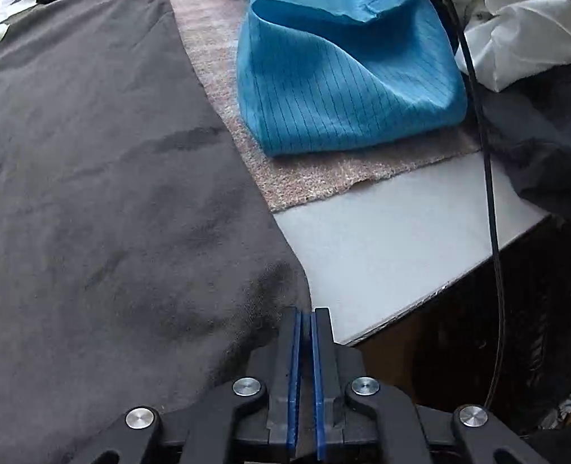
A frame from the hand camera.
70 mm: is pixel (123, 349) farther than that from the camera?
yes
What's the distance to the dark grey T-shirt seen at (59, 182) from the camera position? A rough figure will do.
The camera is separated from the dark grey T-shirt seen at (59, 182) by 165 mm.
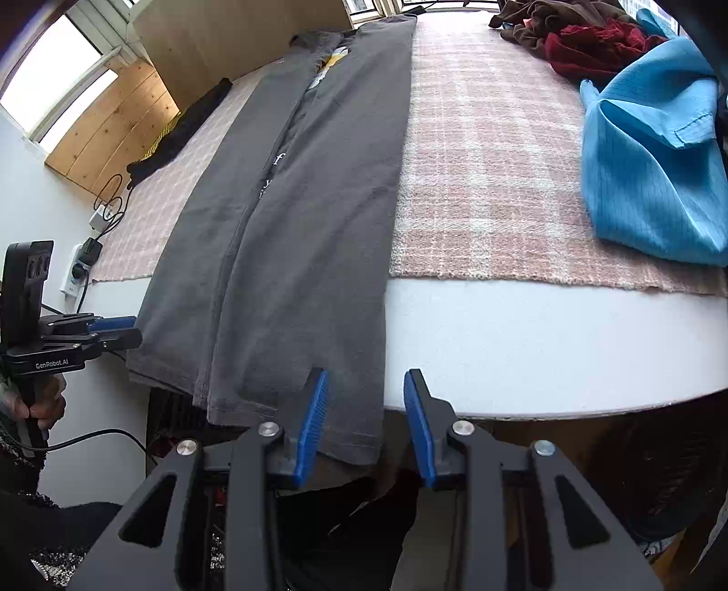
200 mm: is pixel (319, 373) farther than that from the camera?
no
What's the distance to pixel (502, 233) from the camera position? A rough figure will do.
The camera is separated from pixel (502, 233) by 146 mm.
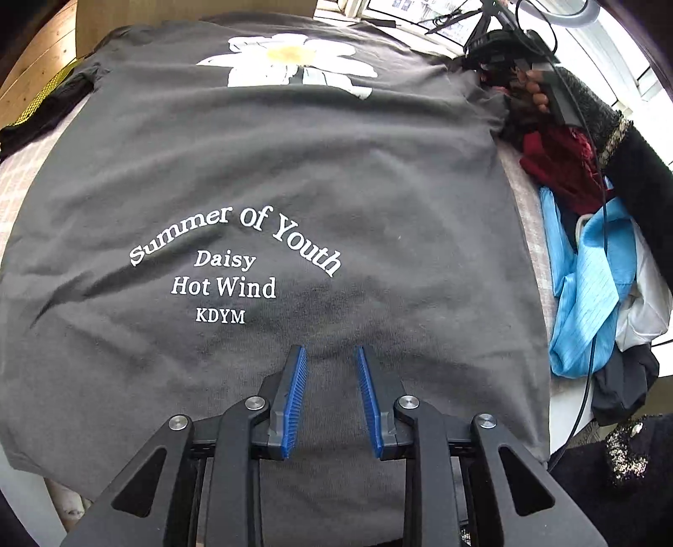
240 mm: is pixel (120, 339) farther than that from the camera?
no
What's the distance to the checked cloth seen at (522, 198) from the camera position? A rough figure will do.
The camera is separated from the checked cloth seen at (522, 198) by 200 mm.
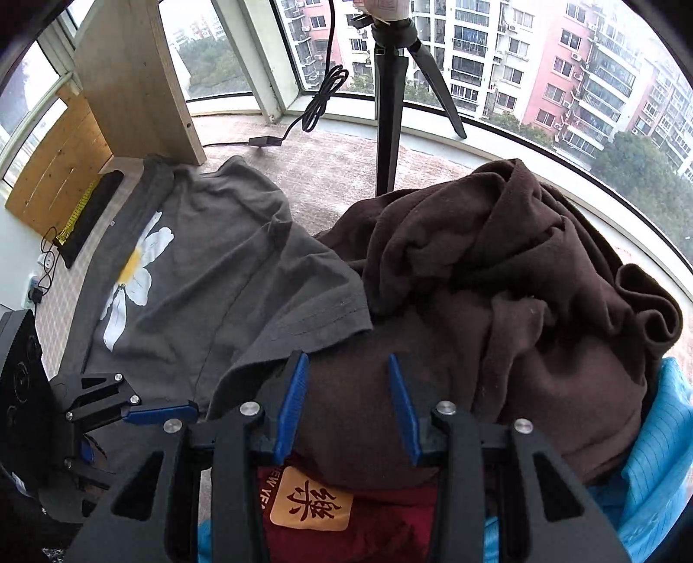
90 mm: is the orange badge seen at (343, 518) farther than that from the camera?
yes
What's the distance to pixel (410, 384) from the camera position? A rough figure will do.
The camera is separated from pixel (410, 384) by 91 mm.
